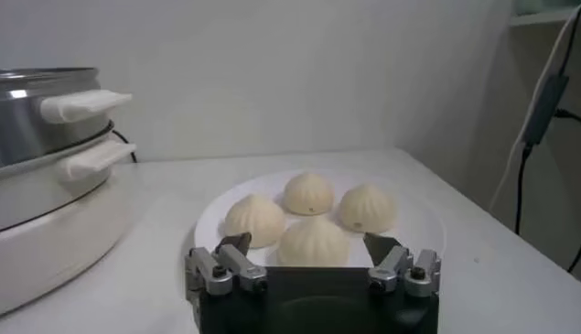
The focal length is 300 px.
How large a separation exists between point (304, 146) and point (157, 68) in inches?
14.23

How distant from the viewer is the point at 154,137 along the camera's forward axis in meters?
0.684

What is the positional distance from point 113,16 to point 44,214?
0.466m

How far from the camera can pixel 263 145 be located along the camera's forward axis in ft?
2.325

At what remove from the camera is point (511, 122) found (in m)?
0.750

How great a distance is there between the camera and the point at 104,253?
384 mm

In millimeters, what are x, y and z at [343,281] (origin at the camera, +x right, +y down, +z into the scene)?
(27, 59, 154)

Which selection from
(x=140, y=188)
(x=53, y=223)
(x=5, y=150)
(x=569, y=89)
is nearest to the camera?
(x=5, y=150)

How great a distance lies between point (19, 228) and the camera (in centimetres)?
28.5

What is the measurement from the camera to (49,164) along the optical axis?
0.294m

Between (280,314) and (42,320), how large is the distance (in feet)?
0.995

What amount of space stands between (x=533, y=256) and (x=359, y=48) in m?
0.490

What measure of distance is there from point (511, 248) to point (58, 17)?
864 millimetres

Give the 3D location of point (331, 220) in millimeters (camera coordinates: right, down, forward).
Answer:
(60, 78, 438)

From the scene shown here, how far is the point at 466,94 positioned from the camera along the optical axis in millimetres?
709

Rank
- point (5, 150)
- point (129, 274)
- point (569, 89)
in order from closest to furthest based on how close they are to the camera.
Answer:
point (5, 150) < point (129, 274) < point (569, 89)

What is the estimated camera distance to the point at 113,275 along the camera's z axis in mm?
348

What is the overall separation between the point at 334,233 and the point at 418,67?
0.521 meters

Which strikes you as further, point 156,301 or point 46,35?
point 46,35

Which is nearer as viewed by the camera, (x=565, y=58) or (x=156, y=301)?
(x=156, y=301)

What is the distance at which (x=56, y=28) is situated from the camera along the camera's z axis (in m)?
0.599

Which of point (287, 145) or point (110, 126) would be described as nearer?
point (110, 126)

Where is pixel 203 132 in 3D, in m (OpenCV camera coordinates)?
(-0.198, -0.079, 0.686)
